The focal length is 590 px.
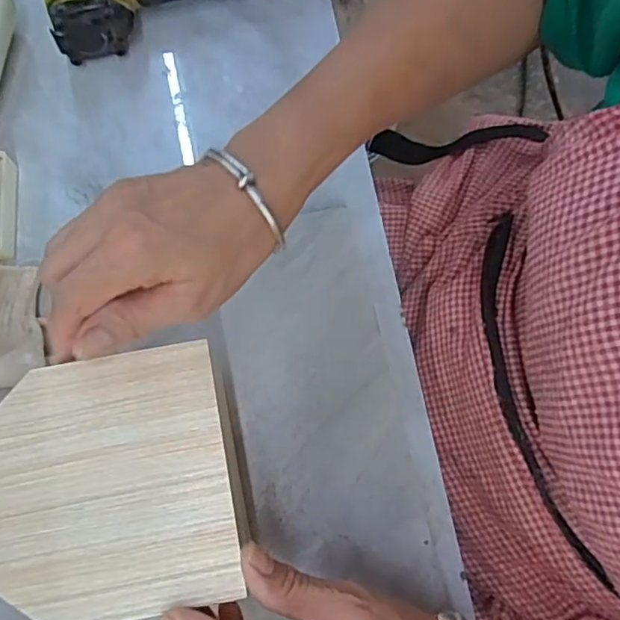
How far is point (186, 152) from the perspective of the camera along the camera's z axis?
0.402m

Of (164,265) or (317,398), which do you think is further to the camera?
(317,398)

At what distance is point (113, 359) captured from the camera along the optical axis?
0.274 metres

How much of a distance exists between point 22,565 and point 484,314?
0.912 feet

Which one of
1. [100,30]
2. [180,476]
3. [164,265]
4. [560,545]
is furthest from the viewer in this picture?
[100,30]

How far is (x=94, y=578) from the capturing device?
249mm

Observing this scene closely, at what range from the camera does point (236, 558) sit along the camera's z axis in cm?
25.5

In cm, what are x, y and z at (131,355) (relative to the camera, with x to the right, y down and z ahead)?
(-8.6, 2.2, 27.6)

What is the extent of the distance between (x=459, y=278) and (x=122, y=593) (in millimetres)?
269

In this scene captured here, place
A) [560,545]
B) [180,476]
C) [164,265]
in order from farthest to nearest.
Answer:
1. [560,545]
2. [180,476]
3. [164,265]

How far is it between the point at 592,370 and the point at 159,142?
0.305m

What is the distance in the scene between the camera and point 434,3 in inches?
11.02

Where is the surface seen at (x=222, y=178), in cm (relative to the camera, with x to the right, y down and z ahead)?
(-3.9, -5.7, 25.7)

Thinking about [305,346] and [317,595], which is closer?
[317,595]

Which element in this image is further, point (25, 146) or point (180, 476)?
point (25, 146)

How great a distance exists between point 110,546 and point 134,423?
2.19 inches

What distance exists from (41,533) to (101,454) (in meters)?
0.044

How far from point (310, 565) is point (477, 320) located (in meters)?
0.175

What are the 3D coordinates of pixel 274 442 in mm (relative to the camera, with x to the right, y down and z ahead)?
(-22, 80, 349)

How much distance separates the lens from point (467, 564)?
0.372 meters

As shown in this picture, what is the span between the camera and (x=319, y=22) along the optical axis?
16.97 inches

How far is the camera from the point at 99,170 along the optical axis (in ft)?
1.309

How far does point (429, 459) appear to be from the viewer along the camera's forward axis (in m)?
0.358
